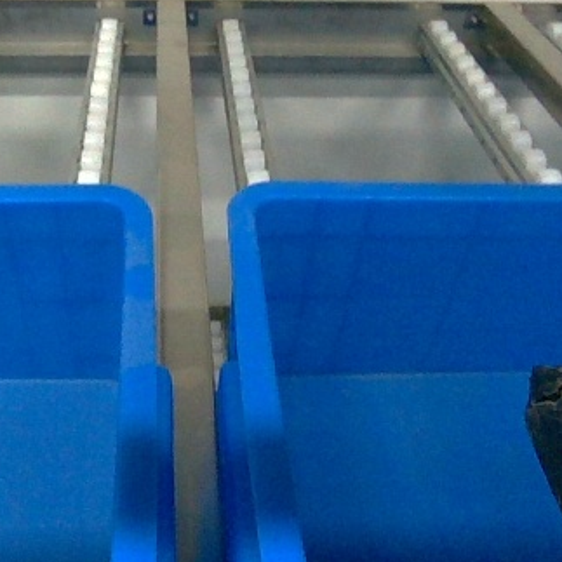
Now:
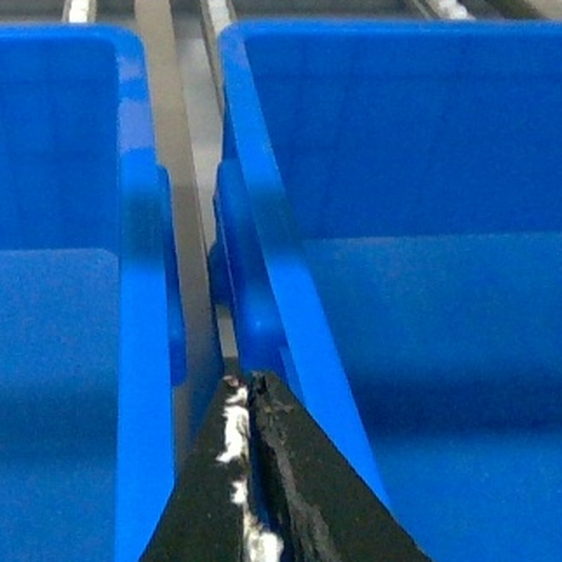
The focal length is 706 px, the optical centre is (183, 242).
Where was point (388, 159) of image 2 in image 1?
[401, 308]
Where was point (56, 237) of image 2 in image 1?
[65, 370]
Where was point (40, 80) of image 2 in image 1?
[49, 239]
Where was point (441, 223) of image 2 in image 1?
[455, 362]
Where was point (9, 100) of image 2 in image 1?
[18, 255]
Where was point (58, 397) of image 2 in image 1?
[59, 554]
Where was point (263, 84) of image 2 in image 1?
[274, 244]
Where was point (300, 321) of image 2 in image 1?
out of view
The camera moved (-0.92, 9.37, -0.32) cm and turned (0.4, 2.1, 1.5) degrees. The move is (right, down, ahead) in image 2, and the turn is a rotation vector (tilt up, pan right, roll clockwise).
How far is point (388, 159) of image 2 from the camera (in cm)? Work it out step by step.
Match in image 1: (401, 308)
Lens distortion: small
With the camera's turn undone = (401, 308) rotated by (-0.4, -2.1, -1.5) degrees = (375, 307)
Disparity in y = 307 - 159 = 148 px
Pixels from centre = 307 - 242 = 65 px
Depth = (focal length × move down - pixels from centre × move ahead) / disparity = (706 × 9.37 - 65 × (-0.32)) / 148 = (6615.22 - (-20.8)) / 148 = 6636.02 / 148 = 44.8 cm
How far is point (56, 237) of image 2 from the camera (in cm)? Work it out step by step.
Match in image 1: (65, 370)
Lens distortion: small
With the camera's turn undone = (65, 370) rotated by (-0.4, -2.1, -1.5) degrees = (42, 379)
Disparity in y = 379 - 237 = 142 px
Pixels from centre = 379 - 242 = 137 px
Depth = (focal length × move down - pixels from centre × move ahead) / disparity = (706 × 9.37 - 137 × (-0.32)) / 142 = (6615.22 - (-43.84)) / 142 = 6659.06 / 142 = 46.9 cm
